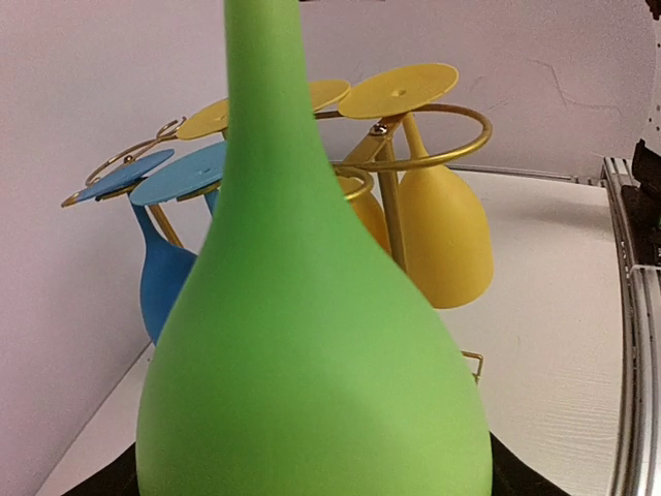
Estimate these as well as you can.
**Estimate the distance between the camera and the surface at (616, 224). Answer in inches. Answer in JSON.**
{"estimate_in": 18.1}

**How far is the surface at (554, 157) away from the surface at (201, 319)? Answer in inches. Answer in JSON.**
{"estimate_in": 30.7}

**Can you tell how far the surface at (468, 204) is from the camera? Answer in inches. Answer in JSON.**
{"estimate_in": 9.0}

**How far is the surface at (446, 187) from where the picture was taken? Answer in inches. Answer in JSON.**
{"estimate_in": 8.8}

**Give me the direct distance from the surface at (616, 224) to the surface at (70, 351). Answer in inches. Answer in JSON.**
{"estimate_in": 37.1}

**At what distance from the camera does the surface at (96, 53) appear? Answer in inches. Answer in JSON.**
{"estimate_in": 16.8}

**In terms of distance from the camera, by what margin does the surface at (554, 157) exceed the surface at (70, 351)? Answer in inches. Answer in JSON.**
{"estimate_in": 6.2}

